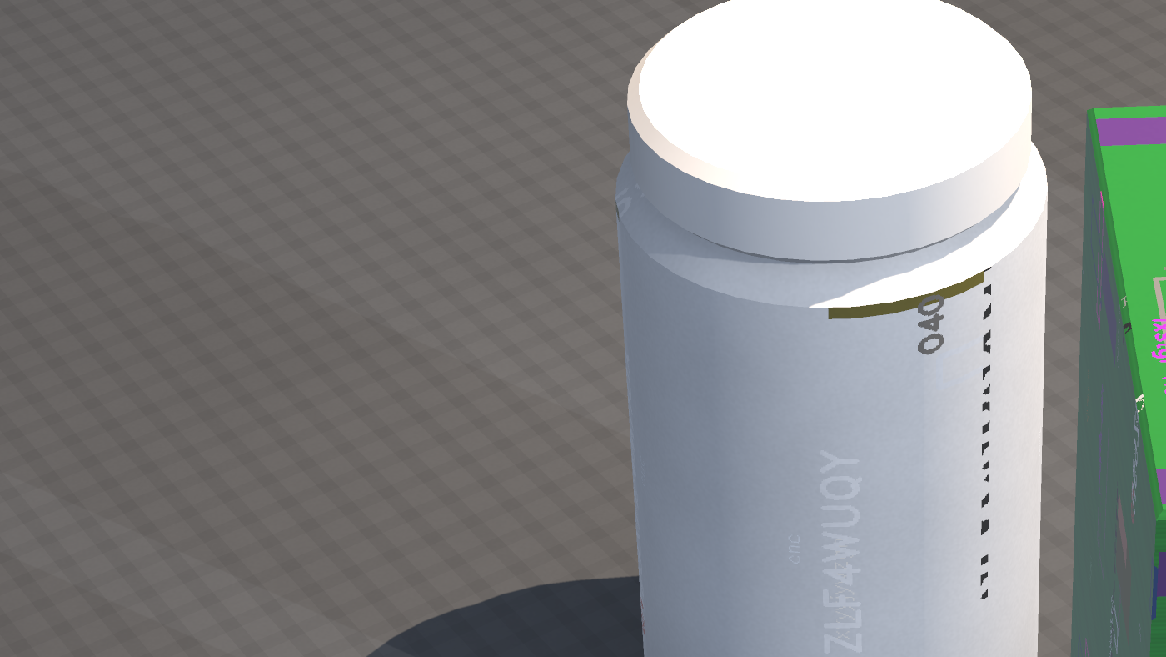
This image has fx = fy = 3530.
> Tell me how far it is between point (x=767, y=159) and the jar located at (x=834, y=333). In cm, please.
~2.9 centimeters.
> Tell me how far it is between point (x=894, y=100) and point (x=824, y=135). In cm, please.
~1.5 centimeters.
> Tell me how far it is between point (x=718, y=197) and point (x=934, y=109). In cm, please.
~3.9 centimeters.
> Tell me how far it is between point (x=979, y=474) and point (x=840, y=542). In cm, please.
~2.6 centimeters.
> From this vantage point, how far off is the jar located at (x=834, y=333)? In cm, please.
~55.5 centimeters.
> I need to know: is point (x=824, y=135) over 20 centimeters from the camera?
Yes.
